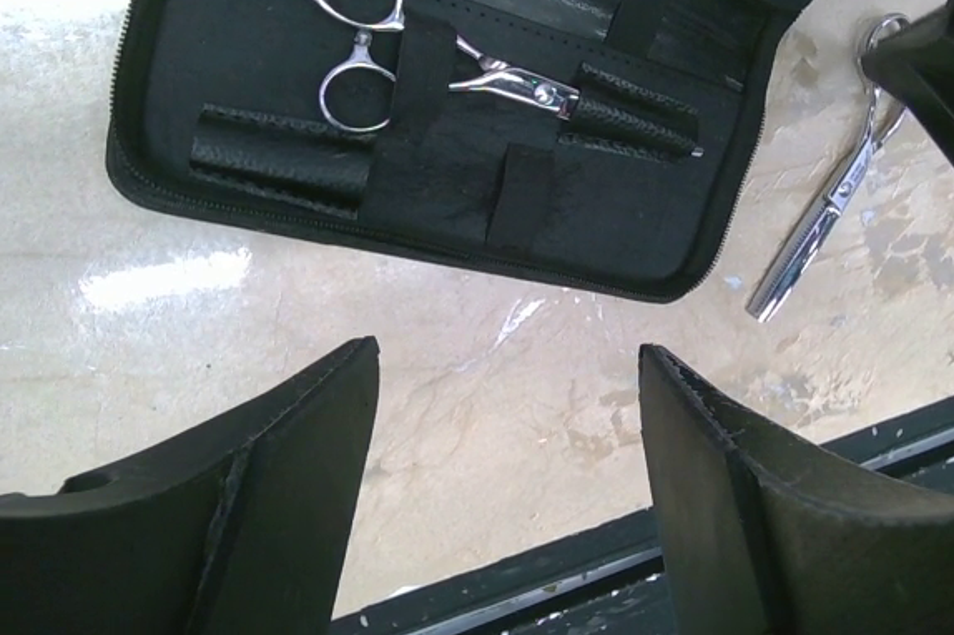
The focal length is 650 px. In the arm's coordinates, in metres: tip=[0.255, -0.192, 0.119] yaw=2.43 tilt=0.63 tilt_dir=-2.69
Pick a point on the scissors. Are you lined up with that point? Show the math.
Scissors: pixel (810, 231)
Spot straight below the gripper: (441, 245)
Offset right in the picture ≈ 0.170 m
Offset up in the picture ≈ -0.008 m, ignoring height (the point only appears above the landing spot because of the viewpoint)
Picture right, in the arm's axes = (cos(yaw), sin(yaw)) = (cos(2.43), sin(2.43)) = (-0.757, 0.653)
Picture up, in the arm's axes = (-sin(yaw), cos(yaw)) = (-0.653, -0.757)
Move = offset right × picture right + offset up × picture up = 0.170 × (-0.757, 0.653) + (-0.008) × (-0.653, -0.757) = (-0.123, 0.117) m
Target = tip + move = (0.255, -0.192) + (-0.123, 0.117) = (0.132, -0.075) m
Length of the move = √((-0.123)² + 0.117²) = 0.170 m
Lined up (within 0.02 m)? 0.170 ≥ 0.02, so no
